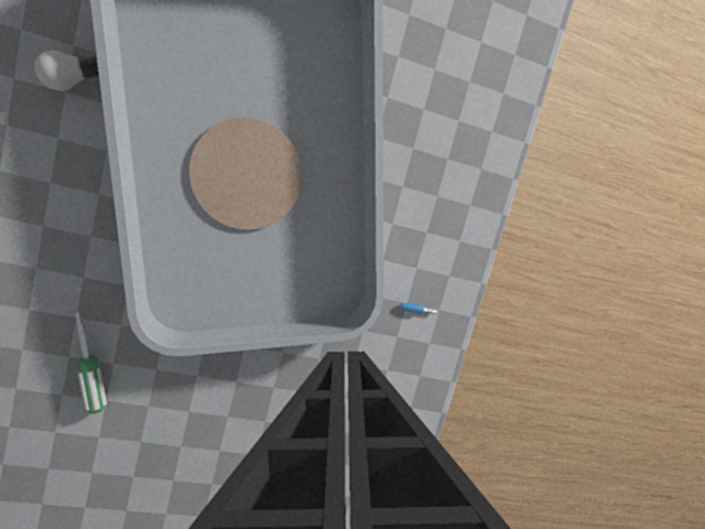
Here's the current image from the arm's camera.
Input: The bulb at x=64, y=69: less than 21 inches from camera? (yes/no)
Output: Yes
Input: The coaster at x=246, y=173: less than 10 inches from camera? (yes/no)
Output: No
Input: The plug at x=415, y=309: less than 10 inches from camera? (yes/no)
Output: No
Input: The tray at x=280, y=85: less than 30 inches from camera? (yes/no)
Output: Yes
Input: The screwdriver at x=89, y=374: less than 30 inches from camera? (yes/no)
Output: Yes
